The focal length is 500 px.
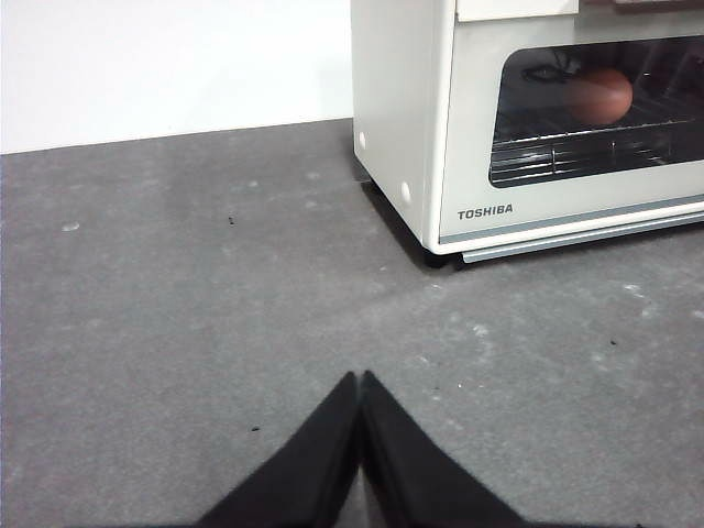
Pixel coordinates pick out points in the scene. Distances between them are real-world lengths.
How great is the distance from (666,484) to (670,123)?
248 mm

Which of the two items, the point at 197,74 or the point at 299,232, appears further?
the point at 197,74

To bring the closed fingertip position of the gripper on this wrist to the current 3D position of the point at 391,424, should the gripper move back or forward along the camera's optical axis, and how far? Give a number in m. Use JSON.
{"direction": "back", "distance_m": 0.032}

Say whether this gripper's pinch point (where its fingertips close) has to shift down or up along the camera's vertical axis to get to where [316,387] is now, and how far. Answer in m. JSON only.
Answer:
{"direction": "down", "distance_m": 0.041}

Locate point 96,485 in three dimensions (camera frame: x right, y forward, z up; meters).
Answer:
(-0.125, 0.237, -0.105)

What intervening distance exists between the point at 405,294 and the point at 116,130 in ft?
1.65

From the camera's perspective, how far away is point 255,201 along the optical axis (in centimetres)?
49.9

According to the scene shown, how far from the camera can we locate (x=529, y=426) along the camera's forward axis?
26.1cm

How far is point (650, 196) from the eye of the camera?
383mm

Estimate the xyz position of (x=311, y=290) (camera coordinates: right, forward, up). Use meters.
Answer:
(-0.036, 0.367, -0.019)

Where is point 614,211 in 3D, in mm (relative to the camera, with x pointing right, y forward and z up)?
(192, 381, 40)

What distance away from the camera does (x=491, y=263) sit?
1.283ft

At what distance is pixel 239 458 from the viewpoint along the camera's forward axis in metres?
0.25

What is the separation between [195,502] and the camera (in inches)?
9.04

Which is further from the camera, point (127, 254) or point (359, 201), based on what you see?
point (359, 201)

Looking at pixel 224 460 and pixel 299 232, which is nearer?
pixel 224 460

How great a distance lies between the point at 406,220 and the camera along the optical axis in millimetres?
382

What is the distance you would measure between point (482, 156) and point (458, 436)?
0.17 meters

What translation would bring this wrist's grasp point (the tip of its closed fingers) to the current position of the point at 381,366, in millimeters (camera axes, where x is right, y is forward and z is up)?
(11, 176, -32)

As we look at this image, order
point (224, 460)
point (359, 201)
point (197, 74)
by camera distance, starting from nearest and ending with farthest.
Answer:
1. point (224, 460)
2. point (359, 201)
3. point (197, 74)

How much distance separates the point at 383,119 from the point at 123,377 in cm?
26.5

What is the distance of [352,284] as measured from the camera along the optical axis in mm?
372

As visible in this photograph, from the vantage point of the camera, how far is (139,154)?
2.030ft

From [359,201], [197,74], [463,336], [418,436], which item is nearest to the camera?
[418,436]

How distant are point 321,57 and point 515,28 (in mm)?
443

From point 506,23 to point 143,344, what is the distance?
29.2 centimetres

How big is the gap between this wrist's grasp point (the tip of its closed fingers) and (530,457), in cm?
16.1
